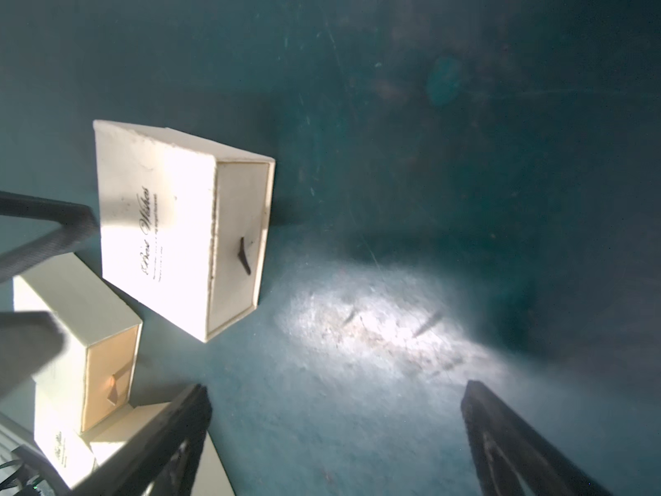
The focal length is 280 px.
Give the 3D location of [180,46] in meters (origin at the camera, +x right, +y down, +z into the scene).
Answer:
(-0.080, -0.099, 0.144)

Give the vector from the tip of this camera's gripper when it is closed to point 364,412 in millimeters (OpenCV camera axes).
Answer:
(19, 29, 48)

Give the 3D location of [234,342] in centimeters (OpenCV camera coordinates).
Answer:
(-6.0, 5.5, 17.2)

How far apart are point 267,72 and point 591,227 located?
13.9 centimetres

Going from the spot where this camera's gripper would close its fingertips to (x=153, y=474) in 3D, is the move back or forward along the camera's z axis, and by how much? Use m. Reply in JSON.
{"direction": "back", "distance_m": 0.019}

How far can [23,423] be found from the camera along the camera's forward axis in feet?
1.23

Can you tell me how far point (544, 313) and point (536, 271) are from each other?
1.5cm

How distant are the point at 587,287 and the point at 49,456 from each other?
1.359 ft

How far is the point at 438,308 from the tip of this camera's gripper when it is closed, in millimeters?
58

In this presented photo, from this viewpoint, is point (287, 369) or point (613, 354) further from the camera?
point (287, 369)

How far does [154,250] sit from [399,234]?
4.39 inches

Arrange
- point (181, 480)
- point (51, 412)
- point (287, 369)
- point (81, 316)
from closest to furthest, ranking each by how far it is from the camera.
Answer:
point (181, 480) < point (287, 369) < point (81, 316) < point (51, 412)

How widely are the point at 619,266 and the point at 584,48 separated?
0.07 meters

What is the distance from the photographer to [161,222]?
121 mm

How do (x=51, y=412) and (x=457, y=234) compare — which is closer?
(x=457, y=234)

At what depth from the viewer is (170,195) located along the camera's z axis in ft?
0.38

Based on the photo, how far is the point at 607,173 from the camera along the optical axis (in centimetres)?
8.9

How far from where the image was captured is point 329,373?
14.7 centimetres

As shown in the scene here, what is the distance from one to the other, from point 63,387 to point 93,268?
83mm

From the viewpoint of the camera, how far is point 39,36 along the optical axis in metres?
0.19

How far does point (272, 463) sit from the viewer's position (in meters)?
0.18

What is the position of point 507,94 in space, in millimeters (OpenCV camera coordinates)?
(60, -49, 95)

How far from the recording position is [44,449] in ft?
0.83

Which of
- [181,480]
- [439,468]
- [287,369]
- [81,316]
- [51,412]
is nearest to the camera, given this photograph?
[181,480]

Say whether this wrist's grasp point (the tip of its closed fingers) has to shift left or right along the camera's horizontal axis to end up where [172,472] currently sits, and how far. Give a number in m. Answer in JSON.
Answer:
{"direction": "left", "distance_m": 0.048}

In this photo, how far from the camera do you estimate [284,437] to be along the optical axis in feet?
0.56

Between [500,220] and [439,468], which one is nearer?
[500,220]
